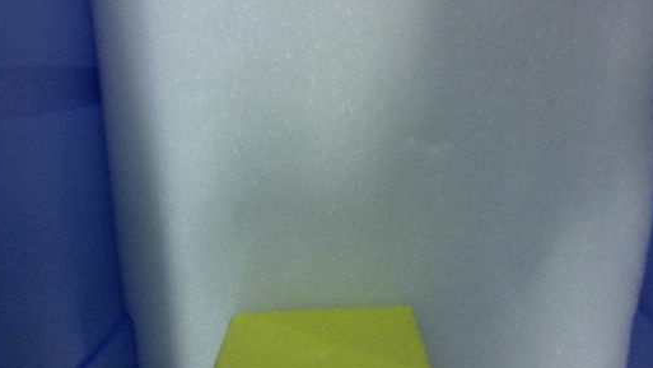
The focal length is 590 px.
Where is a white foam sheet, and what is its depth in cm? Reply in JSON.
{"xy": [395, 119], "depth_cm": 17.8}
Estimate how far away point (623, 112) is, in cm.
17.4
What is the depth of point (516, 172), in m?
0.179
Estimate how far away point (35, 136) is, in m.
0.152
